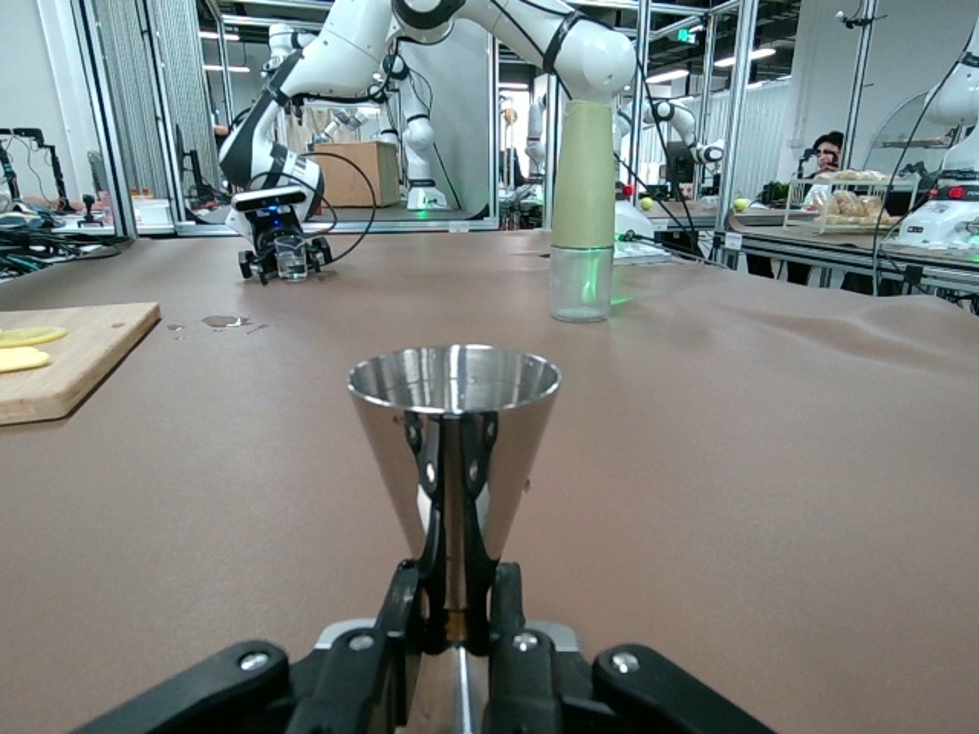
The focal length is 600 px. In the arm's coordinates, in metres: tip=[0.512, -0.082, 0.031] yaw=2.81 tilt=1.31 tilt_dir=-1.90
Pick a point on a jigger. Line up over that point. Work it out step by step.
Jigger: pixel (456, 415)
Spot straight below the gripper: (463, 712)
Gap right in the picture ~ 0.004 m
Gap up in the picture ~ -0.024 m, ignoring height (the point only appears above the landing spot because of the viewpoint)
Picture right, in the arm's axes = (cos(yaw), sin(yaw)) = (cos(2.81), sin(2.81)) = (-0.946, 0.326)
Picture up, in the arm's axes = (-sin(yaw), cos(yaw)) = (-0.326, -0.946)
Move = gap right * picture right + gap up * picture up = 0.004 * (-0.946, 0.326) + (-0.024) * (-0.326, -0.946) = (0.004, 0.024) m
Goal = tip + move = (0.512, -0.082) + (0.004, 0.024) = (0.516, -0.058) m
Distance to move = sqrt(0.004**2 + 0.024**2) = 0.024 m
Lined up before moving (within 0.02 m)? 0.024 >= 0.02, so no
